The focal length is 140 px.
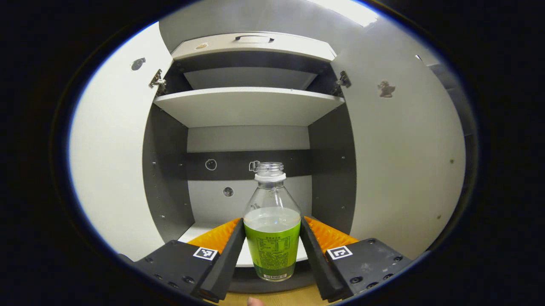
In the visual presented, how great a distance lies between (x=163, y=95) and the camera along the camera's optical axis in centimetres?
24.1

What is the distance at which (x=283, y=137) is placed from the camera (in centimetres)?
54.0

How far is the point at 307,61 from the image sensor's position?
31.5cm

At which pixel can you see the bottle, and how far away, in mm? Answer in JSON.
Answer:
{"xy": [273, 225], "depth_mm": 109}

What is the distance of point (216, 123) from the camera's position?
1.522 feet

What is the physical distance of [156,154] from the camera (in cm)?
25.2

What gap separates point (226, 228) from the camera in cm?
11.2

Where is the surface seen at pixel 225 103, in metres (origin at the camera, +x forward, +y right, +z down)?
(0.313, -0.121, -0.152)

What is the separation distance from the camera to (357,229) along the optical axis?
0.238 metres

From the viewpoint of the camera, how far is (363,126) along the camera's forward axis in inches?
9.65

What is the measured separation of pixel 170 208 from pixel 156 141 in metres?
0.220

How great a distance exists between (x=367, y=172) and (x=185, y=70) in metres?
0.602

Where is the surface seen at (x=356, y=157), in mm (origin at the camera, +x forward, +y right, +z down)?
(282, 202, 8)

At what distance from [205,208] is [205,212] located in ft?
0.065

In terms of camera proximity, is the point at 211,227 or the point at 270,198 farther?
the point at 211,227

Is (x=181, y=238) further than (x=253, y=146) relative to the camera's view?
No

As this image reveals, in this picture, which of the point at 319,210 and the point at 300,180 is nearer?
the point at 319,210

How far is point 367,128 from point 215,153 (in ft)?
1.612
